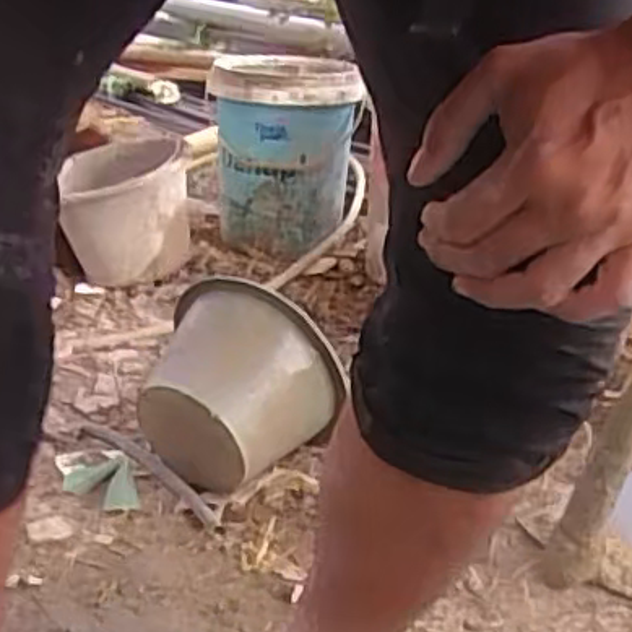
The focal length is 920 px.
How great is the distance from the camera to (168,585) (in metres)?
0.937

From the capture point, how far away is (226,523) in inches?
41.29

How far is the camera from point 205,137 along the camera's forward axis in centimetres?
215.1

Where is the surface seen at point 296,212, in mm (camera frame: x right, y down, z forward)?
(-39, -205, 1828)

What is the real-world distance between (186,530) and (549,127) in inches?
29.26

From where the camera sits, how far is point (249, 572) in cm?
96.6

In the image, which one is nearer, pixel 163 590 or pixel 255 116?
pixel 163 590

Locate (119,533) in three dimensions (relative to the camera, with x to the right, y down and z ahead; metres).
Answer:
(-0.223, 0.246, 1.033)

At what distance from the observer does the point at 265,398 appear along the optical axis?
3.501 ft

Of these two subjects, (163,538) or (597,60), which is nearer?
(597,60)

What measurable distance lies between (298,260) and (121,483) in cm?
76.2

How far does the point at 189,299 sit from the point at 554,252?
0.789 m

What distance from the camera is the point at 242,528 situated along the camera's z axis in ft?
3.407

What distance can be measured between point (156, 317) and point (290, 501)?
0.544 m

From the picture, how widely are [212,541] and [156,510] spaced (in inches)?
3.95

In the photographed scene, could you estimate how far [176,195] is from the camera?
1.624m

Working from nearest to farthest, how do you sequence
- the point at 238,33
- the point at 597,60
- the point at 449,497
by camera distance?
1. the point at 597,60
2. the point at 449,497
3. the point at 238,33

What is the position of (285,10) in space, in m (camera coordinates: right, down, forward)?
(-0.093, -0.910, 2.765)

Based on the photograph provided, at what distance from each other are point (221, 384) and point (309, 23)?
1935 mm

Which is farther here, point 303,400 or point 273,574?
point 303,400

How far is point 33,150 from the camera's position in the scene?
433 millimetres

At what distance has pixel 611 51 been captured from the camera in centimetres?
42.8

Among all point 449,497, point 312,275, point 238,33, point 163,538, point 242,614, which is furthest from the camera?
point 238,33
